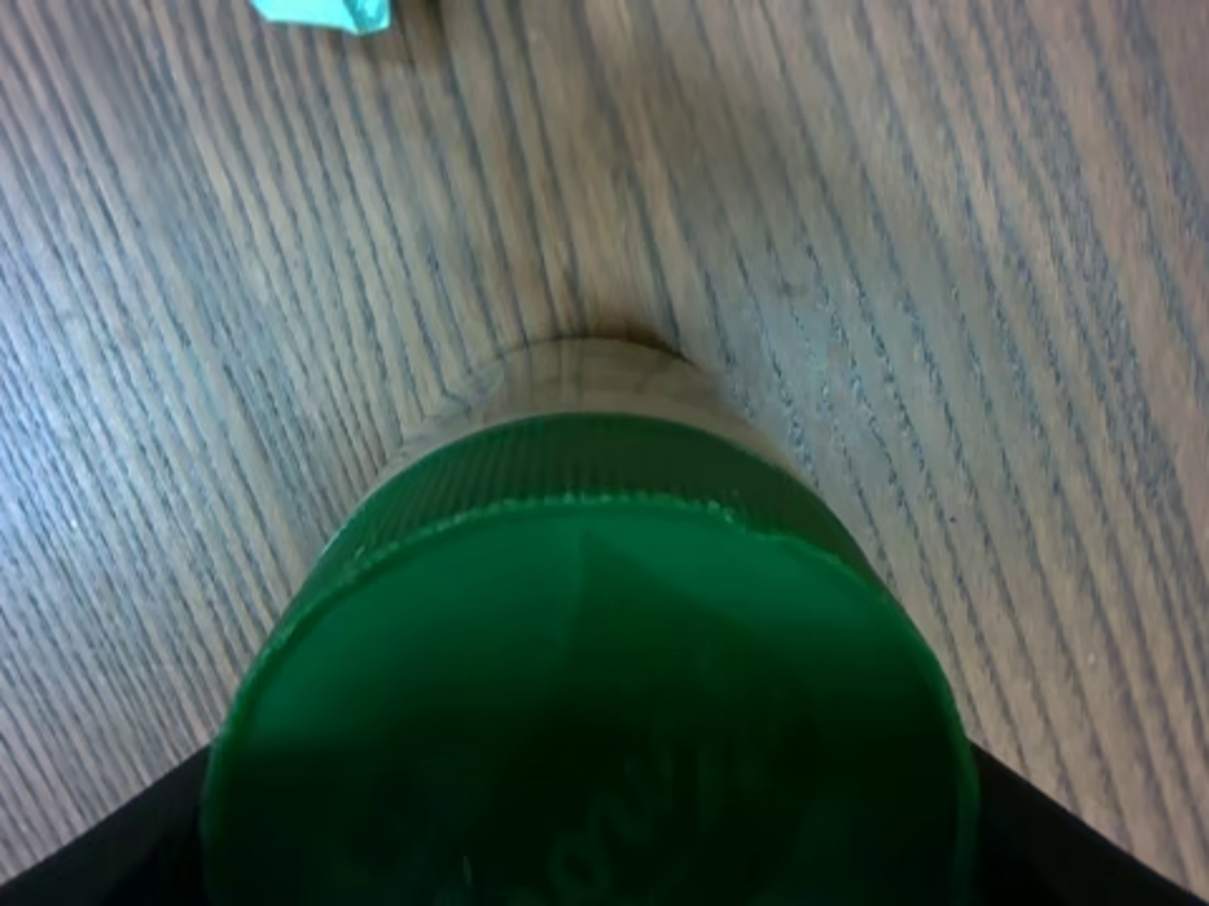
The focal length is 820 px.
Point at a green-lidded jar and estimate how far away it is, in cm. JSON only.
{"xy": [593, 703], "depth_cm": 6.6}
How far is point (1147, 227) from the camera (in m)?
0.142
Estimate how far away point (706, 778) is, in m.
0.067
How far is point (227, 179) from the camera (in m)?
0.133
